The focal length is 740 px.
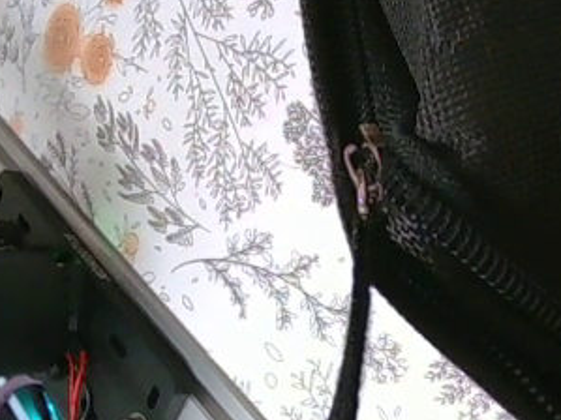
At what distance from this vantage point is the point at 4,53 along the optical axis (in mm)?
466

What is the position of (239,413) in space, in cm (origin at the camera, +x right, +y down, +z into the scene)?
(-1.7, 8.4, 30.4)

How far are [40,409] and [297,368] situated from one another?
0.203 metres

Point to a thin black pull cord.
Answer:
(351, 345)

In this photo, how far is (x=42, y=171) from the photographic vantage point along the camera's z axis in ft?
1.402

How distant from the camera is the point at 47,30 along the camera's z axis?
43.1 cm

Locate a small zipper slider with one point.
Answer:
(361,171)

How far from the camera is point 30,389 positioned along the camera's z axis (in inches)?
16.96

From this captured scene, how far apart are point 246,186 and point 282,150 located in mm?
24

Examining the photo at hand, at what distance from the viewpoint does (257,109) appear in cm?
30.9

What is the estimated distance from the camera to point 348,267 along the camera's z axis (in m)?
0.271

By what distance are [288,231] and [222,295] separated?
1.81 inches

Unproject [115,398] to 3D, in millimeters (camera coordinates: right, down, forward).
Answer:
(-77, 89, 348)

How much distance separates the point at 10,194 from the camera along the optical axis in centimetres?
43.0

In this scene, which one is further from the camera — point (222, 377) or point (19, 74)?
point (19, 74)

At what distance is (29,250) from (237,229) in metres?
0.120

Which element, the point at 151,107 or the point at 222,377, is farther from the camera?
the point at 151,107

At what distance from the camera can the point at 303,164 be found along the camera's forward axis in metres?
0.288

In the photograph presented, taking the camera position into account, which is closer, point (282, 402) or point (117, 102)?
point (282, 402)
